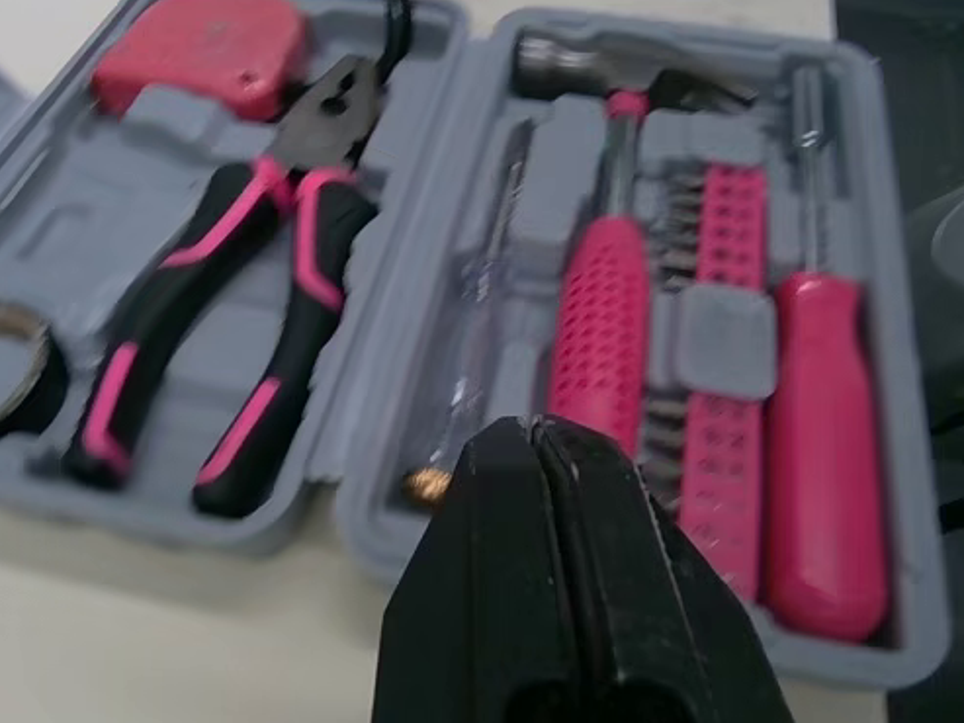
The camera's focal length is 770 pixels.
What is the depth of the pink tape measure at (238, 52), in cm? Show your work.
Actual span ≈ 6.3 cm
Edges: (112, 46), (307, 56)
Span in pixels = sqrt((307 - 112)^2 + (56 - 46)^2) = 195 px
Distance from the camera = focal length * actual span / span in pixels = 770 * 6.3 / 195 = 24.9 cm
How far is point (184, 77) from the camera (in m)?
0.240
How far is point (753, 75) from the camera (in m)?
0.249
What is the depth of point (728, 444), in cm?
17.1
